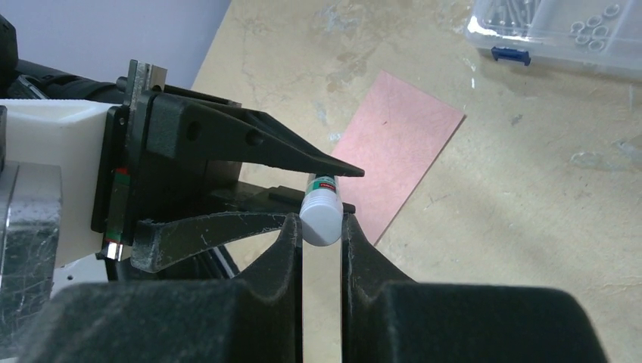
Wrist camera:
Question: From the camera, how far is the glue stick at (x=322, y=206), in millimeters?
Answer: 138 mm

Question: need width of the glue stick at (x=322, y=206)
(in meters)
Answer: 0.018 m

